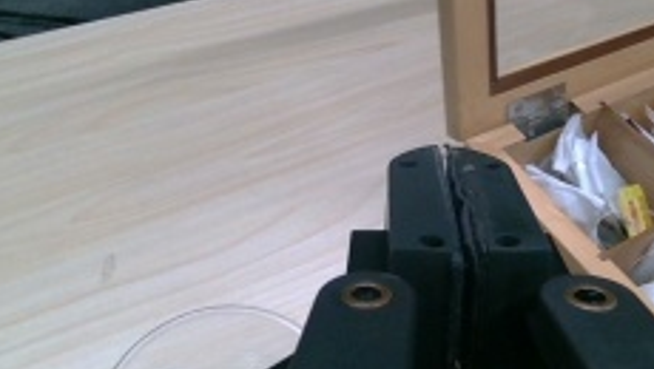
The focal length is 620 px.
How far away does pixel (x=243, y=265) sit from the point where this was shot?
32.5 cm

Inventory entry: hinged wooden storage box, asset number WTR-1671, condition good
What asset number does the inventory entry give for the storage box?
The asset number is WTR-1671.

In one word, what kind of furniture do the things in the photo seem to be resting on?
Table

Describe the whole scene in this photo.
A black gripper with its jaws together reaches over a pale, wood-grained surface. To the right is an open wooden box with a hinged lid, holding white packets and a small yellow item. The curved rim of something clear and round shows at the bottom edge.

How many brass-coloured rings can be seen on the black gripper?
Two

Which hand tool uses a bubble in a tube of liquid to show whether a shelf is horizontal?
A spirit level

